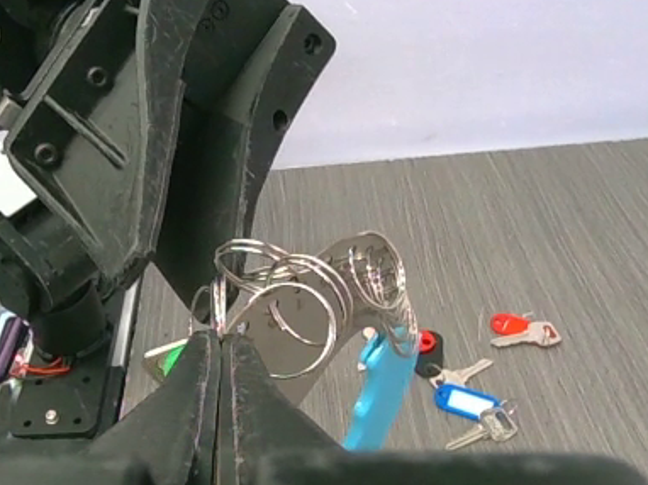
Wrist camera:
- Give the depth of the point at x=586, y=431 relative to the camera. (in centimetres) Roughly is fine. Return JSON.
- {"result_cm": 49}
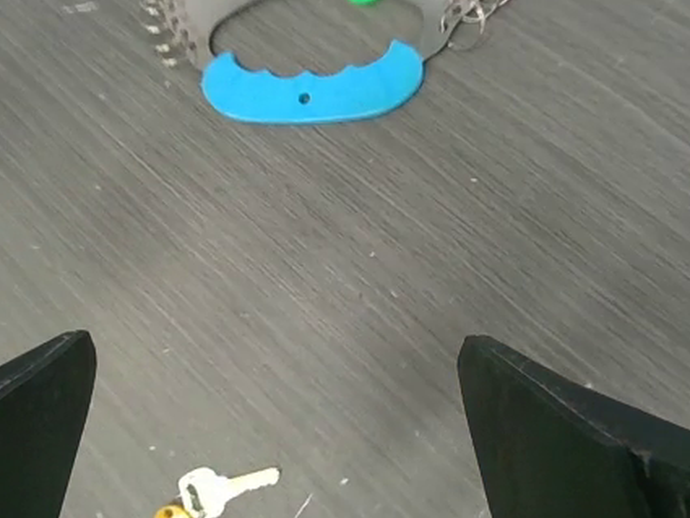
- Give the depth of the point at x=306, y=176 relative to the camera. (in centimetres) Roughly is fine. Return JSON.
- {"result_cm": 32}
